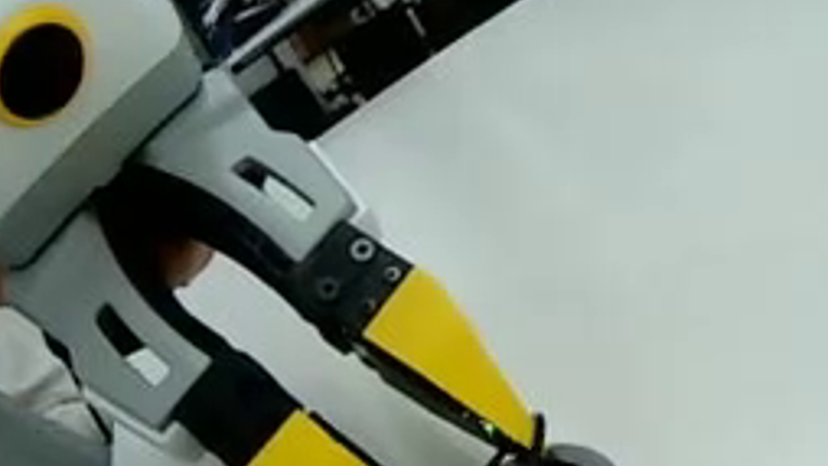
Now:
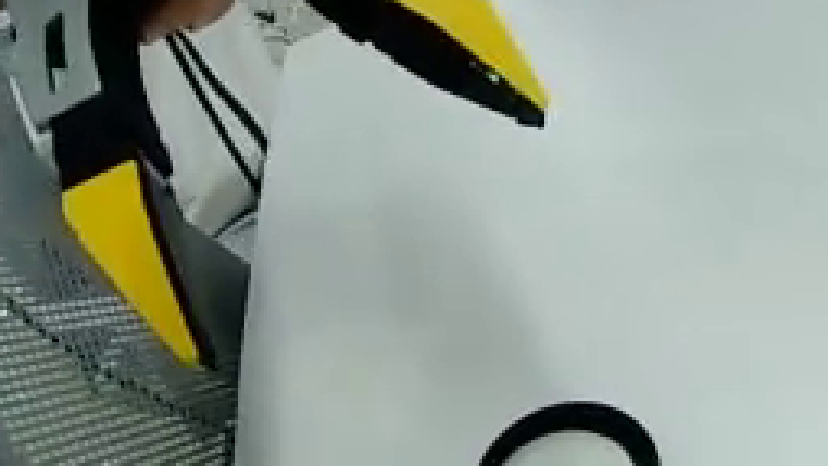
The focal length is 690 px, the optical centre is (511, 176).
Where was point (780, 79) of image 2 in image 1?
[467, 208]
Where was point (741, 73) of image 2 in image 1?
[440, 212]
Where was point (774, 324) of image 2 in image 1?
hidden
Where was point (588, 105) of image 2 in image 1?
hidden
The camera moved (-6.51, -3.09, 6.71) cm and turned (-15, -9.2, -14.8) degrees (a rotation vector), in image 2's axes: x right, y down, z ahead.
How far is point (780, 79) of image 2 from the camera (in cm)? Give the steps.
In image 1: (467, 208)
Lens distortion: too large to triangulate
Estimated depth ≈ 25.0 cm
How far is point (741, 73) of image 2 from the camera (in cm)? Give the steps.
In image 1: (440, 212)
Lens distortion: too large to triangulate
Estimated depth ≈ 26.3 cm
